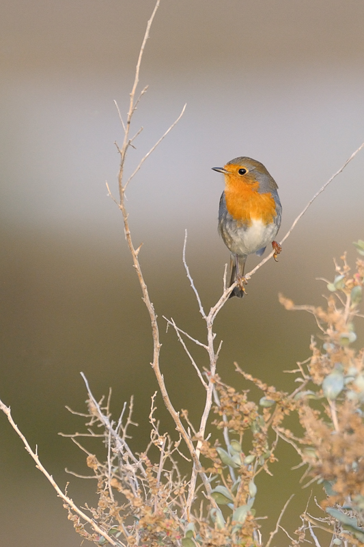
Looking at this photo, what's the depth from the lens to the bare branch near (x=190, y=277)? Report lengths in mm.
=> 673 millimeters or so.
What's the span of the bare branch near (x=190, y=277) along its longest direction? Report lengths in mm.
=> That's around 72 millimeters.
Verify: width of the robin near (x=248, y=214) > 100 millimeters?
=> No
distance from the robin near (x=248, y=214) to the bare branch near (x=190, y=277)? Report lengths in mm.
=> Roughly 215 millimeters in a straight line.
